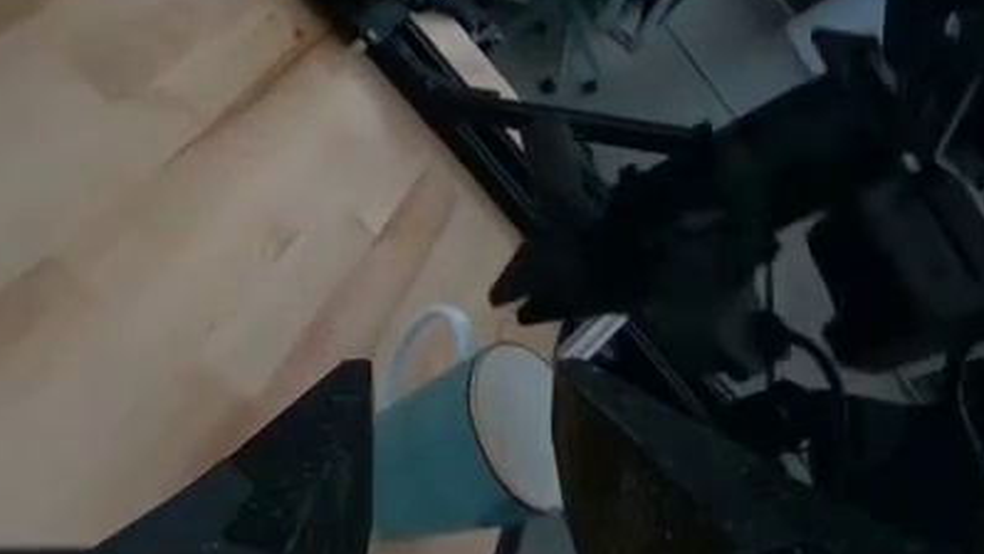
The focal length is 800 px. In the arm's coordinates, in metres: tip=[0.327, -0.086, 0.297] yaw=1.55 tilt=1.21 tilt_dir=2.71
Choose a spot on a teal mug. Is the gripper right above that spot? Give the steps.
Teal mug: at (463, 448)
Spot straight below the gripper: below the image
Error right in the image ≈ 0.215 m
Error up in the image ≈ 0.129 m
Image right, in the arm's axes = (cos(yaw), sin(yaw)) = (cos(1.55), sin(1.55)) = (0.021, 1.000)
Image up, in the arm's axes = (-sin(yaw), cos(yaw)) = (-1.000, 0.021)
Move = error right * image right + error up * image up = 0.215 * (0.021, 1.000) + 0.129 * (-1.000, 0.021) = (-0.124, 0.218) m
New position = tip + move = (0.327, -0.086) + (-0.124, 0.218) = (0.203, 0.132) m
Distance to move = sqrt((-0.124)^2 + 0.218^2) = 0.251 m
Lined up (within 0.02 m)? 0.251 >= 0.02, so no
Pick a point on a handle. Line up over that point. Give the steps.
Handle: at (409, 337)
Spot straight below the gripper: below the image
Error right in the image ≈ 0.255 m
Error up in the image ≈ 0.250 m
Image right, in the arm's axes = (cos(yaw), sin(yaw)) = (cos(1.55), sin(1.55)) = (0.021, 1.000)
Image up, in the arm's axes = (-sin(yaw), cos(yaw)) = (-1.000, 0.021)
Move = error right * image right + error up * image up = 0.255 * (0.021, 1.000) + 0.250 * (-1.000, 0.021) = (-0.245, 0.260) m
New position = tip + move = (0.327, -0.086) + (-0.245, 0.260) = (0.082, 0.174) m
Distance to move = sqrt((-0.245)^2 + 0.260^2) = 0.357 m
Lined up before the move (within 0.02 m)? 0.357 >= 0.02, so no
